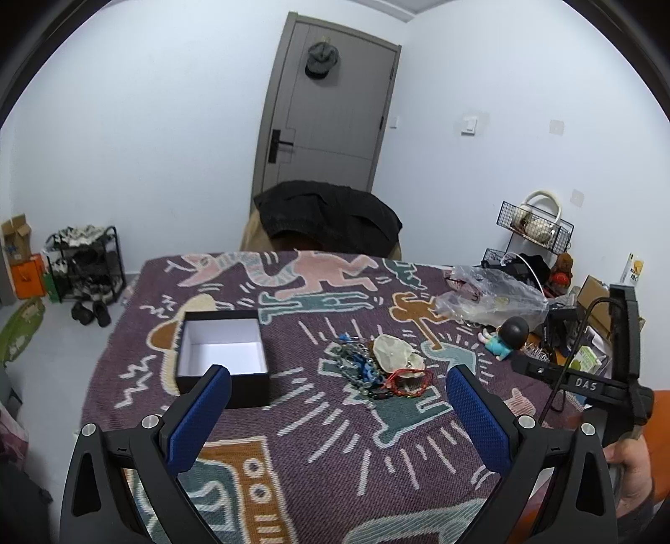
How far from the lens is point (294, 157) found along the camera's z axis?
1.564 metres

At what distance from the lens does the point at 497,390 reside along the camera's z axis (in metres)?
0.347

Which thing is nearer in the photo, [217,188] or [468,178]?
[468,178]

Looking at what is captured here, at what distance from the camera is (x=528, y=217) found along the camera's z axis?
2.311 feet

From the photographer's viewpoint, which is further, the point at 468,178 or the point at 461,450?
the point at 468,178

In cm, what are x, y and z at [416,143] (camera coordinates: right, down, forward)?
(48.7, -91.6, 135.7)

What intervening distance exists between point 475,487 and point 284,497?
216 millimetres

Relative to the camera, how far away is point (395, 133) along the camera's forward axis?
1539mm

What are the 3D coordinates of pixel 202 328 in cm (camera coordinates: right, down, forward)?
(-18.6, 5.1, 31.8)

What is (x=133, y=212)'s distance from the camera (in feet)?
4.260

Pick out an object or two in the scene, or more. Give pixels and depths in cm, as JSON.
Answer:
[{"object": "door", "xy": [331, 104], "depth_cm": 143.0}]

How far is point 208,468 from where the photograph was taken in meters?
0.184

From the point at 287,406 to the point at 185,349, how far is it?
14.8 cm

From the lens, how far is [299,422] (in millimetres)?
265

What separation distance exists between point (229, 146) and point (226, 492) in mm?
1750

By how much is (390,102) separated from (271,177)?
42.02 inches

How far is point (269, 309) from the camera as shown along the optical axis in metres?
0.444

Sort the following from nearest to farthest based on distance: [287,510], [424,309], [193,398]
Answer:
[193,398]
[287,510]
[424,309]
